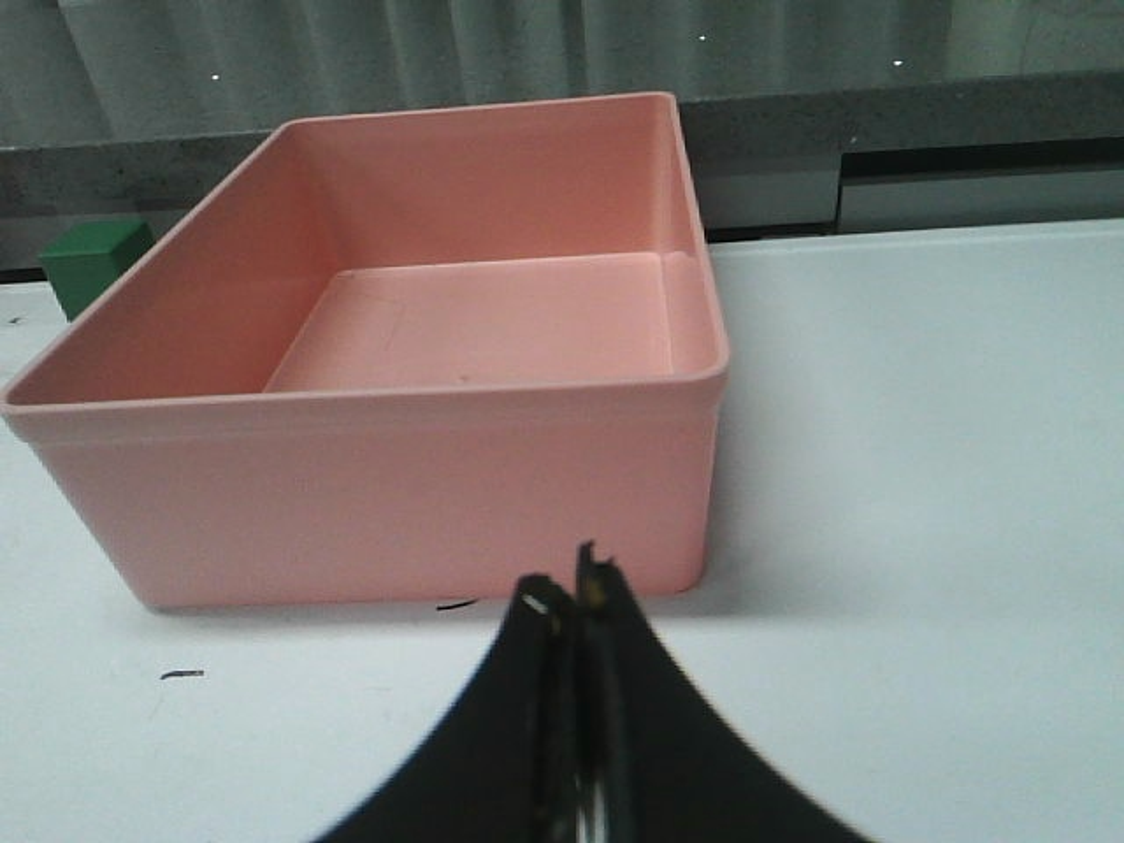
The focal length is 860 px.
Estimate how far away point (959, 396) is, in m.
0.415
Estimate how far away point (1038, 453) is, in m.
0.374
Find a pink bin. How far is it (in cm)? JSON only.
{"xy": [415, 364], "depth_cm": 47.6}
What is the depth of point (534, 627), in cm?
9.6
